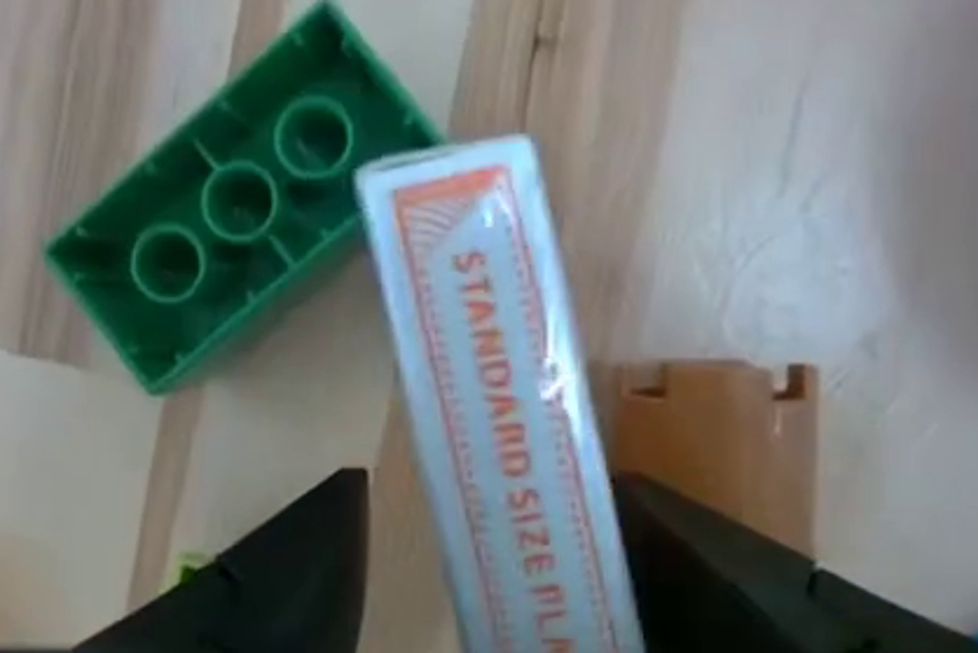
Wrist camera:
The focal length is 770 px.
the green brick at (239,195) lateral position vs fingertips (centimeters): left by 4.1
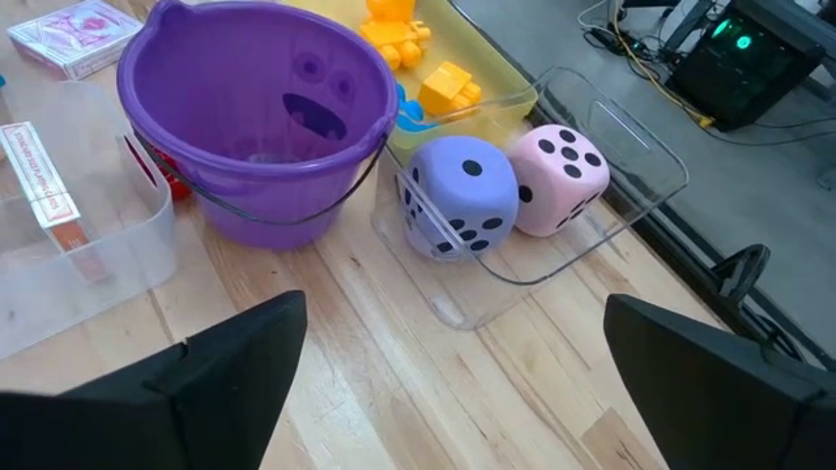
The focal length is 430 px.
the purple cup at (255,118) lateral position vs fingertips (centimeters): left by 15.1
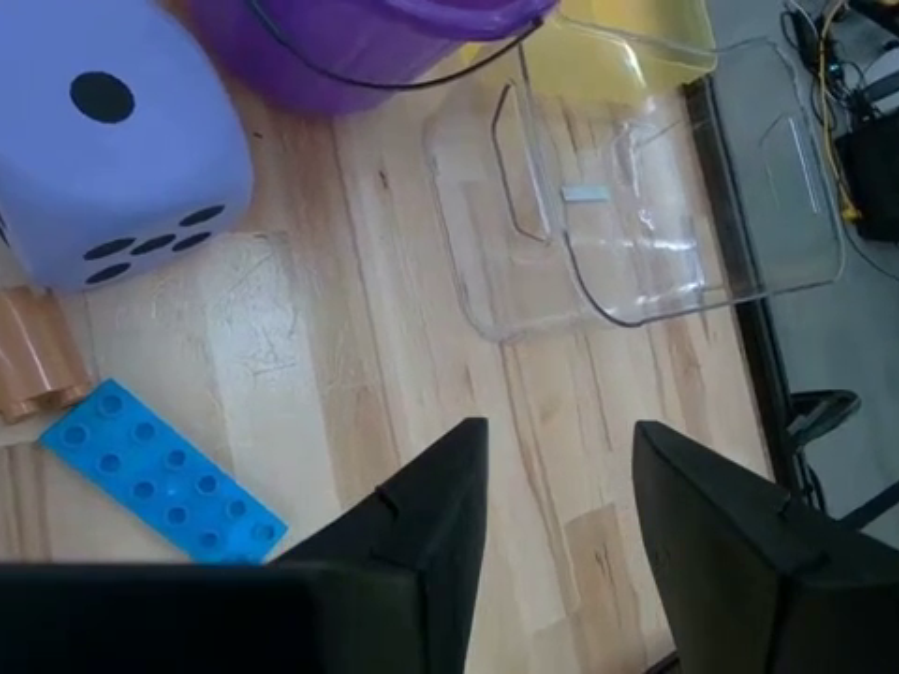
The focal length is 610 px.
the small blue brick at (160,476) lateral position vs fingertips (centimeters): left by 15.0
